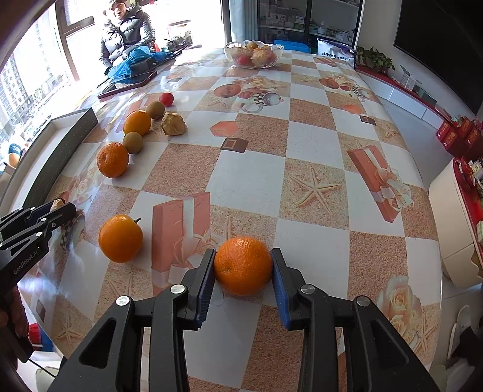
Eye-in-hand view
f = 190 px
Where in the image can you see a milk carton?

No milk carton in view, so I can't say.

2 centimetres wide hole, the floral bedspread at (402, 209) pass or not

There isn't a floral bedspread in this view.

What width must the gripper clear to close on the orange at (243, 265)?

It measures about 3.3 centimetres.

